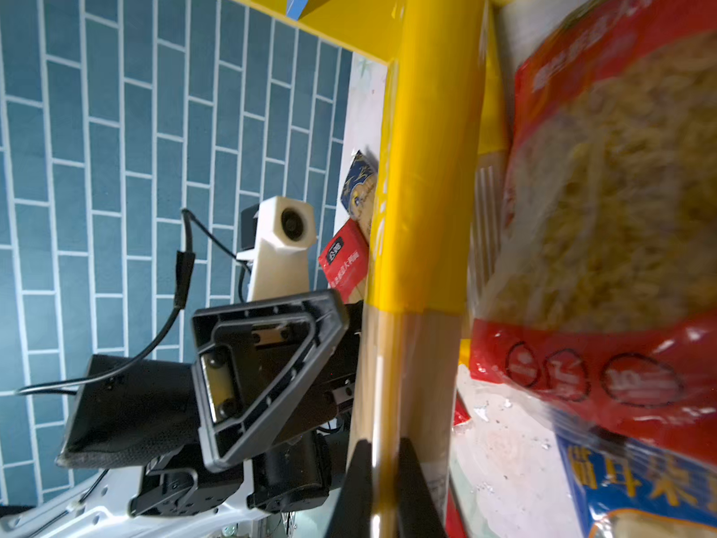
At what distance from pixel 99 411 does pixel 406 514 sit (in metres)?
0.172

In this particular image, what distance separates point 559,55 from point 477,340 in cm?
15.2

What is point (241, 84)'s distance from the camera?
547 mm

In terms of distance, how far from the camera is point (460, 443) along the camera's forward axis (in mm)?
271

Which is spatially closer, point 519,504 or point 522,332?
point 522,332

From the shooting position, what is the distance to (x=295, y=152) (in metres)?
0.603

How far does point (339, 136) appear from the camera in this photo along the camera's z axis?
0.631 m

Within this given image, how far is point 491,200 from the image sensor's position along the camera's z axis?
216 mm

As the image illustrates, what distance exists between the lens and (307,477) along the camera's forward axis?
0.330 m

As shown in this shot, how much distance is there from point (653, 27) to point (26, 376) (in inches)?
30.89

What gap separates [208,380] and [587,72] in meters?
0.208

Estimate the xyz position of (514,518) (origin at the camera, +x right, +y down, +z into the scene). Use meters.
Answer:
(0.119, 0.178, 0.216)

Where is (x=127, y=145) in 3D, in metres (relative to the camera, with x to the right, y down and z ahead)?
(-0.354, -0.176, 0.501)

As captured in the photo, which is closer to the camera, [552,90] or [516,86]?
[552,90]

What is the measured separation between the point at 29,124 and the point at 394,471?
637 mm

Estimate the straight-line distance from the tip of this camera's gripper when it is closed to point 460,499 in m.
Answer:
0.244

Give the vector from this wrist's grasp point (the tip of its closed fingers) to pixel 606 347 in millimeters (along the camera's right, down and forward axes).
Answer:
(89, -26, 16)

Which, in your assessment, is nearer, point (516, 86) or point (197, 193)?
point (516, 86)

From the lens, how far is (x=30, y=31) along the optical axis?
0.441m

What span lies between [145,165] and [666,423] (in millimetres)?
642

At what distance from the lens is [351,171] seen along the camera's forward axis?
0.461 metres

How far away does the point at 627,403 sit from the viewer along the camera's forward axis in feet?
0.327

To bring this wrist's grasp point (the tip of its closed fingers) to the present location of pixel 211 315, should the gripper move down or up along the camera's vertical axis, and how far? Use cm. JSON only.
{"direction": "up", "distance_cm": 3.5}

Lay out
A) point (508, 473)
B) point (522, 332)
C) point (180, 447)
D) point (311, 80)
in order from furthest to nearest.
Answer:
point (311, 80)
point (508, 473)
point (180, 447)
point (522, 332)

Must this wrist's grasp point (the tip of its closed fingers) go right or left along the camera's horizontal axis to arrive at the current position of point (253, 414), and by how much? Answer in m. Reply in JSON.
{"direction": "left", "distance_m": 0.046}

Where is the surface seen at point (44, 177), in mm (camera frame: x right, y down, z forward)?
(-446, -121, 472)

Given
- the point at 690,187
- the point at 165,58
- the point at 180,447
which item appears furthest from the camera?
the point at 165,58
